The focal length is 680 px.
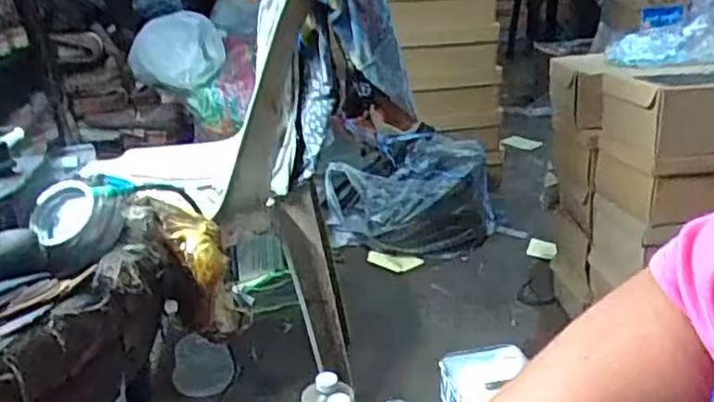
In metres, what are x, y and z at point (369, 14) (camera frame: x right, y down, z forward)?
(0.015, -0.229, 0.836)

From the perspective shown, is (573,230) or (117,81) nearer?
(573,230)

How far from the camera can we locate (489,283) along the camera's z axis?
154.8 cm

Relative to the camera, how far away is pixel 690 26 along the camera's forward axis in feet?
4.297

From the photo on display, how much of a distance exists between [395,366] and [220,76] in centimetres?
87.6

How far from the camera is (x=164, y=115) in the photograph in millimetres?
1726

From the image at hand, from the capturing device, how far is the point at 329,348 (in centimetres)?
105.2

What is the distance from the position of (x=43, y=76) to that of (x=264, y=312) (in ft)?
2.505

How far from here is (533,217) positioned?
1.797 metres

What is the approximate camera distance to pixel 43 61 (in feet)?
5.108

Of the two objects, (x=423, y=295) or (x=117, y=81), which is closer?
(x=423, y=295)

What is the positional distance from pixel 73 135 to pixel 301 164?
35.94 inches

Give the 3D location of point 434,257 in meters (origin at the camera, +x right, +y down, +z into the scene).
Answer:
(0.179, 0.132, 1.573)

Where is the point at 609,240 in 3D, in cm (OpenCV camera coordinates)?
(40.6, 6.3, 109.4)

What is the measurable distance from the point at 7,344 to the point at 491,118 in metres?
1.717

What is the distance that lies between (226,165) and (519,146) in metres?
1.373

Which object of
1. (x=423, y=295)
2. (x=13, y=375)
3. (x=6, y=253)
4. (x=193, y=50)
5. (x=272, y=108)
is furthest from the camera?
(x=193, y=50)

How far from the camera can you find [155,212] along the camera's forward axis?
1.596 feet

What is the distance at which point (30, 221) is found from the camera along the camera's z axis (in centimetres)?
44.0

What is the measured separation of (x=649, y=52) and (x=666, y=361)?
1.063 metres

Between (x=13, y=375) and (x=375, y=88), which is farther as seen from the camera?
(x=375, y=88)

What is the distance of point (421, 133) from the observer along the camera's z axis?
1710 mm

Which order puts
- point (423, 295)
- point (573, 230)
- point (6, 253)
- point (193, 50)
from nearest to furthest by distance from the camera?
point (6, 253) → point (573, 230) → point (423, 295) → point (193, 50)
